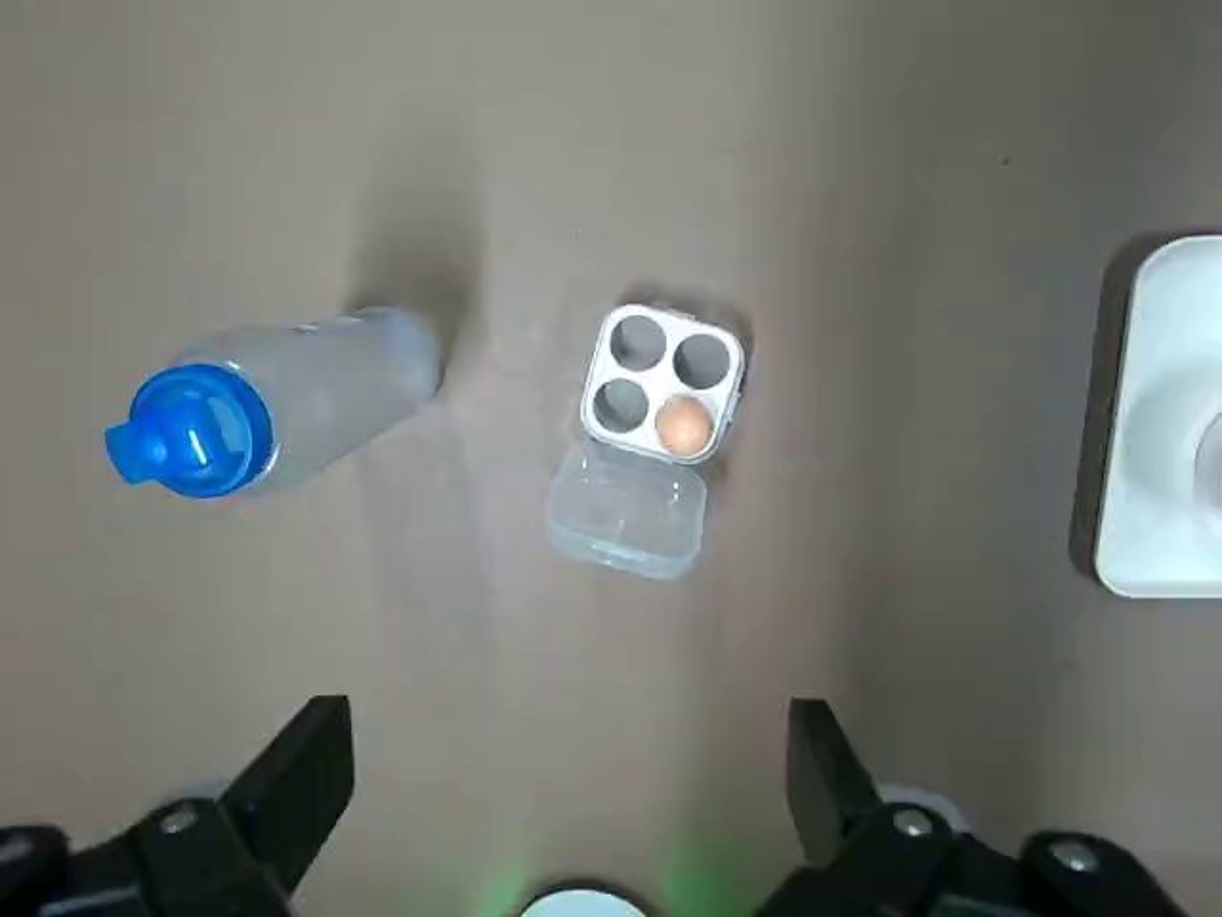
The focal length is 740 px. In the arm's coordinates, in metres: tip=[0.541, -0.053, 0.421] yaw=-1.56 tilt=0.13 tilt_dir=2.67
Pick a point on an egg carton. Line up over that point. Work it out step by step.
Egg carton: pixel (655, 354)
Where the gripper would land: (644, 406)
Error right in the picture ≈ 0.007 m
Error up in the picture ≈ 0.038 m
Picture right, in the arm's axes = (cos(yaw), sin(yaw)) = (cos(-1.56), sin(-1.56)) = (0.011, -1.000)
Picture up, in the arm's axes = (-sin(yaw), cos(yaw)) = (1.000, 0.011)
Move = error right · picture right + error up · picture up = 0.007 · (0.011, -1.000) + 0.038 · (1.000, 0.011) = (0.038, -0.007) m
Target = tip + move = (0.541, -0.053) + (0.038, -0.007) = (0.579, -0.060) m
Distance to move = √(0.038² + (-0.007)²) = 0.039 m
Already lined up (within 0.02 m)? 0.039 ≥ 0.02, so no
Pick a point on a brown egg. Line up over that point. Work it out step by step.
Brown egg: pixel (684, 425)
Where the gripper would land: (644, 406)
Error right in the picture ≈ 0.029 m
Error up in the picture ≈ -0.008 m
Picture right, in the arm's axes = (cos(yaw), sin(yaw)) = (cos(-1.56), sin(-1.56)) = (0.011, -1.000)
Picture up, in the arm's axes = (-sin(yaw), cos(yaw)) = (1.000, 0.011)
Move = error right · picture right + error up · picture up = 0.029 · (0.011, -1.000) + (-0.008) · (1.000, 0.011) = (-0.008, -0.029) m
Target = tip + move = (0.541, -0.053) + (-0.008, -0.029) = (0.533, -0.082) m
Distance to move = √((-0.008)² + (-0.029)²) = 0.030 m
Already lined up (within 0.02 m)? 0.030 ≥ 0.02, so no
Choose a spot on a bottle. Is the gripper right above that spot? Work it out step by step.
Bottle: pixel (252, 409)
Where the gripper would land: (644, 406)
Error right in the picture ≈ -0.175 m
Error up in the picture ≈ 0.033 m
Picture right, in the arm's axes = (cos(yaw), sin(yaw)) = (cos(-1.56), sin(-1.56)) = (0.011, -1.000)
Picture up, in the arm's axes = (-sin(yaw), cos(yaw)) = (1.000, 0.011)
Move = error right · picture right + error up · picture up = -0.175 · (0.011, -1.000) + 0.033 · (1.000, 0.011) = (0.031, 0.175) m
Target = tip + move = (0.541, -0.053) + (0.031, 0.175) = (0.572, 0.122) m
Distance to move = √(0.031² + 0.175²) = 0.178 m
Lined up (within 0.02 m)? 0.178 ≥ 0.02, so no
